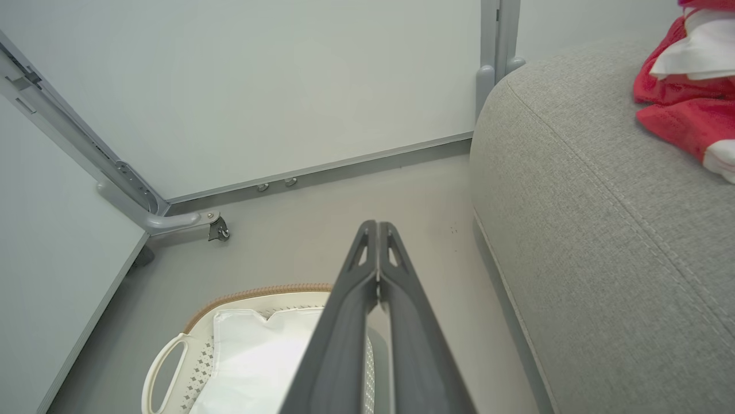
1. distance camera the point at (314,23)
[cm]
Roughly 55.1 cm from the viewpoint.
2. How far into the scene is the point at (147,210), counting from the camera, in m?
0.747 m from the camera.
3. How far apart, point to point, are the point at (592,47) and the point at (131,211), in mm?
Roughly 974 mm in a straight line.
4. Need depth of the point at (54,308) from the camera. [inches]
Depth: 20.7 in.
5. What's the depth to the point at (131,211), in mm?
It's roughly 708 mm from the lens.
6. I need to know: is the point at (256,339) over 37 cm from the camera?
yes
